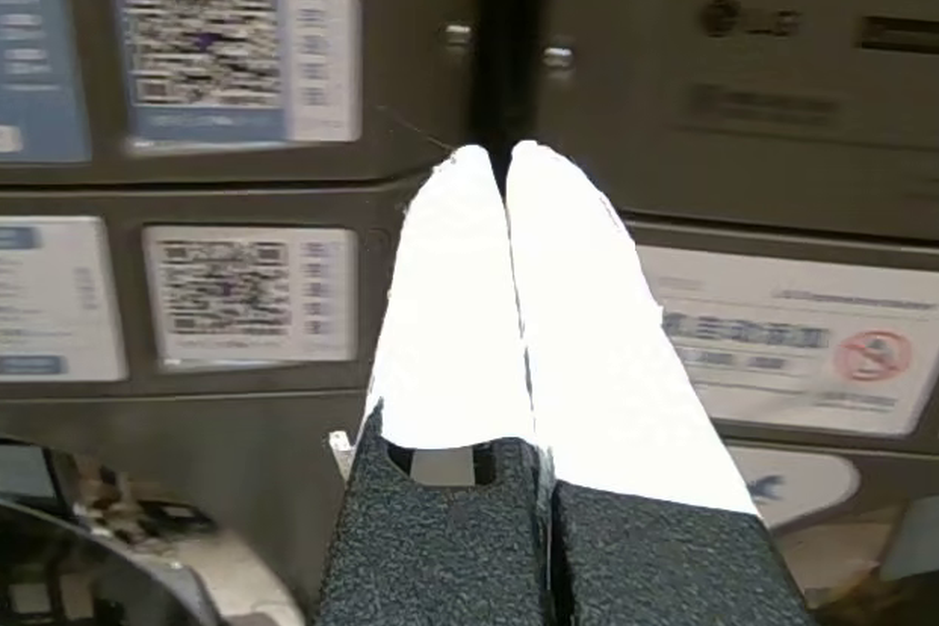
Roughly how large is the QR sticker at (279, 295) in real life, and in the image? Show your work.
Physical size ~ 9.9 cm
Endpoints: (154, 295), (353, 295)
Apparent size = 353 - 154 = 199 px
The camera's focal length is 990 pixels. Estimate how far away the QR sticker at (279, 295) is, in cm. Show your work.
Distance = focal length * physical size / apparent size = 990 * 9.9 / 199 = 49.3 cm
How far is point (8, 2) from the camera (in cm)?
40.3
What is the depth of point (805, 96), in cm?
41.3
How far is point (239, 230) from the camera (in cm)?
47.6
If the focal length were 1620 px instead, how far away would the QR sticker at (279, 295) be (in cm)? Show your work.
Distance = focal length * physical size / apparent size = 1620 * 9.9 / 199 = 80.6 cm
